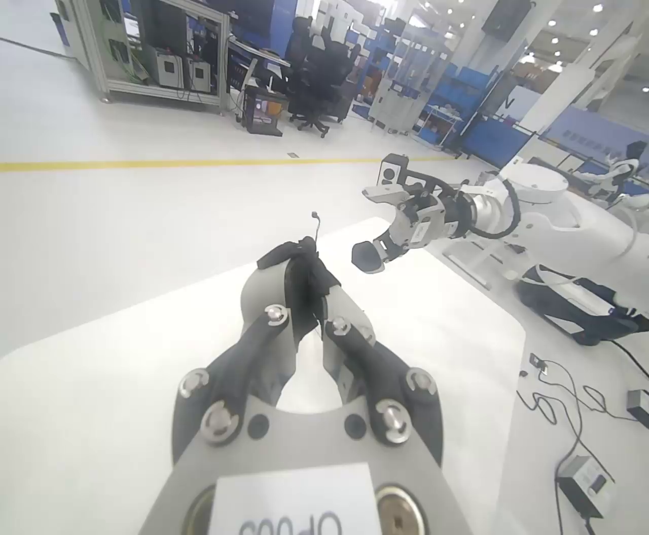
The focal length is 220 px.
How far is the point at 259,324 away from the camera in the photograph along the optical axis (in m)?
0.087

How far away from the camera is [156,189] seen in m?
1.589

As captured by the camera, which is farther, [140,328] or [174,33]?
[174,33]

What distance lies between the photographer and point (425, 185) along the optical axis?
1.135ft

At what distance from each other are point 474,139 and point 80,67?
686.5cm

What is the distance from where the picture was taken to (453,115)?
5.012 meters

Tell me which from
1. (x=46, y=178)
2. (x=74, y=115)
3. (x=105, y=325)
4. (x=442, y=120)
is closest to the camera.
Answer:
(x=105, y=325)

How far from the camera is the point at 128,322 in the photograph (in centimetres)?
36.6

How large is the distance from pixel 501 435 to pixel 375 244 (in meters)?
0.440

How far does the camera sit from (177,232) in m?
1.383

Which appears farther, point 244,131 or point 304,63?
point 304,63

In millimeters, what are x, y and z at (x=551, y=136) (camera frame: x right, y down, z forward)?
(4655, -2510, 4387)

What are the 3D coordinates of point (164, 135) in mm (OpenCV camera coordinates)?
(-1376, -1212, 2103)

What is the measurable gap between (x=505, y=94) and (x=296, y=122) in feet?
15.068

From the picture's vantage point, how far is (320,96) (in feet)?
10.924

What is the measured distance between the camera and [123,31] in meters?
2.024

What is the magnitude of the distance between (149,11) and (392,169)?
332.7 centimetres

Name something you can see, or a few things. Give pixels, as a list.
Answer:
- zip tie (314, 214)
